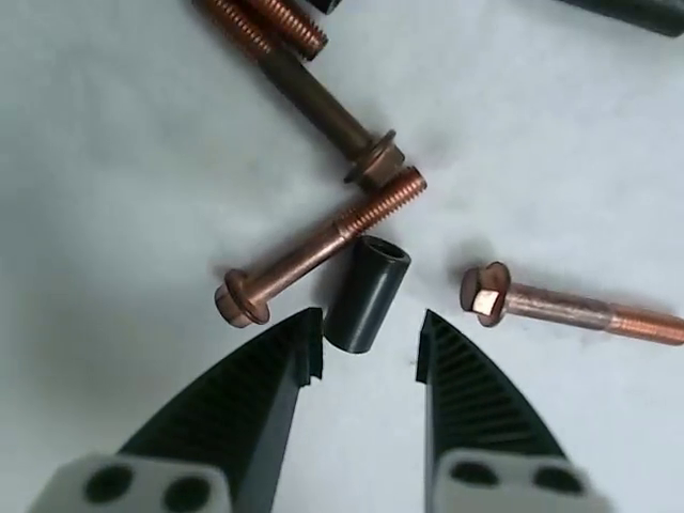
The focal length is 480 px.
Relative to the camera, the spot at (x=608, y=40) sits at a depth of 13 centimetres.
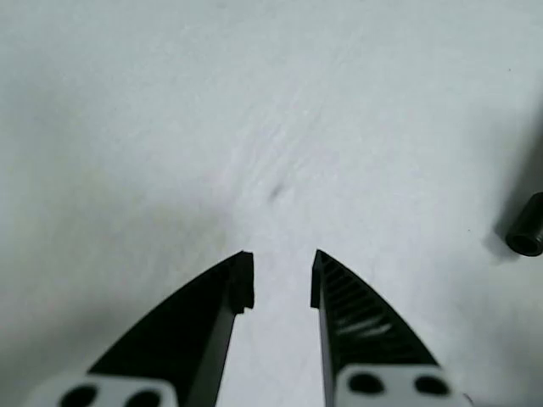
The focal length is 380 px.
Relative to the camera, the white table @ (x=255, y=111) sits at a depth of 22 centimetres.
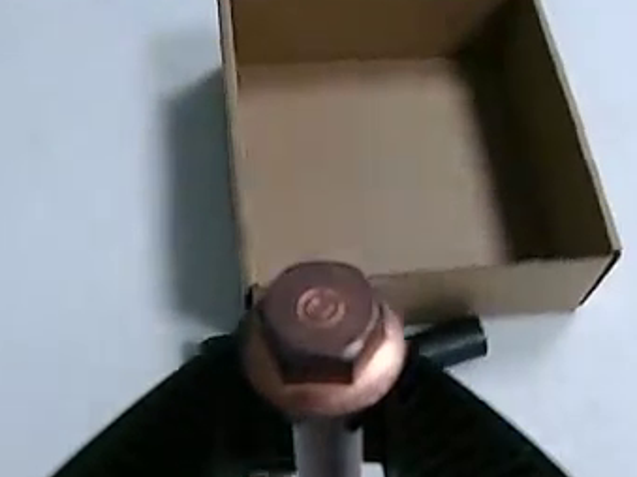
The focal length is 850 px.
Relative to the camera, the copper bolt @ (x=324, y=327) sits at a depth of 11 centimetres.
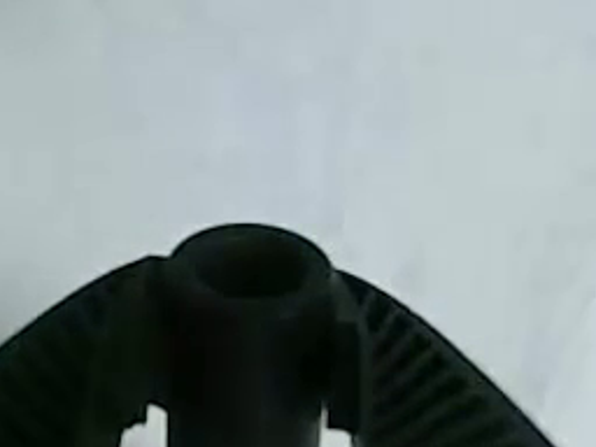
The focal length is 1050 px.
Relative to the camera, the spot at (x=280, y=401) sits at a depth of 13 centimetres.
